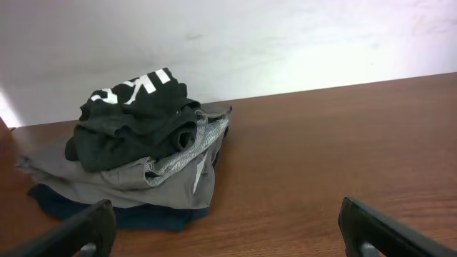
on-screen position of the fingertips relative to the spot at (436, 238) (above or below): Above
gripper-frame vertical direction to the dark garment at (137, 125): Down
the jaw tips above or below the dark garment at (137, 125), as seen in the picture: Below
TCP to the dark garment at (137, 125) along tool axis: 23.1 cm
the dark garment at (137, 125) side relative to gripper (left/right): Left
